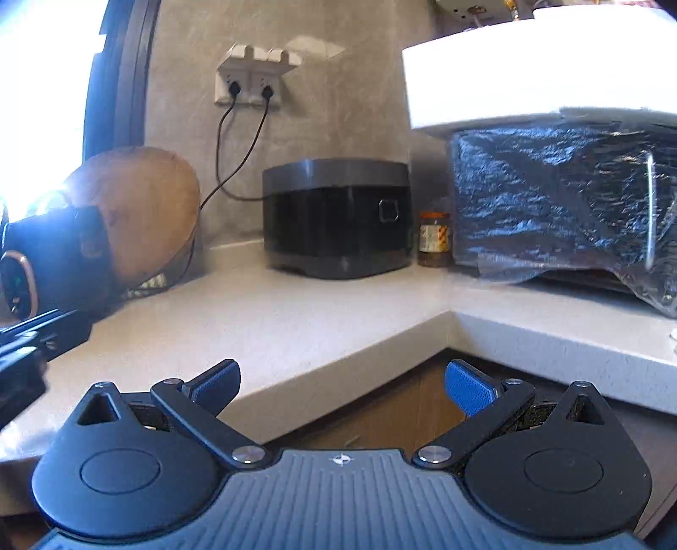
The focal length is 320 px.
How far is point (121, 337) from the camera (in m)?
0.34
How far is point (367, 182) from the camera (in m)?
0.54
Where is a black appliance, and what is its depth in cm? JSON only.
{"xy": [337, 218], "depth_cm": 54.5}
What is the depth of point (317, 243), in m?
0.57
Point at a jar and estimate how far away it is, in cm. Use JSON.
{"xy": [436, 233], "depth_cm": 62.5}
